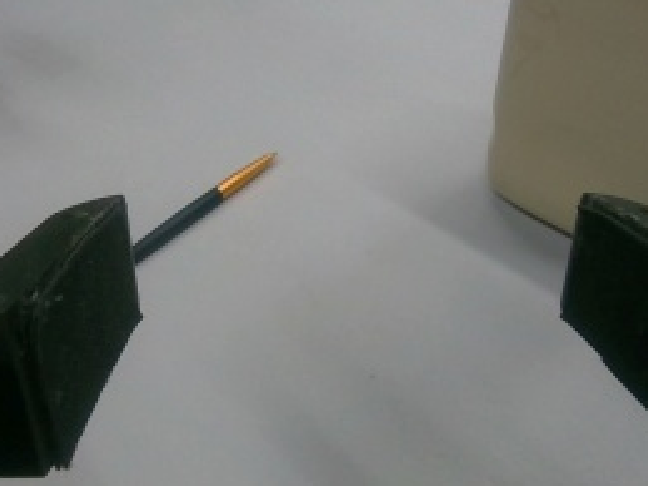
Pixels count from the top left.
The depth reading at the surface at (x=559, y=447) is 17.0 cm.
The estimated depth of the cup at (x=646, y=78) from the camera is 17.1 cm.
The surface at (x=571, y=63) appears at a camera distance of 18.5 cm.
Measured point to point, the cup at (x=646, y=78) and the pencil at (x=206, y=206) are 18.5 cm apart.
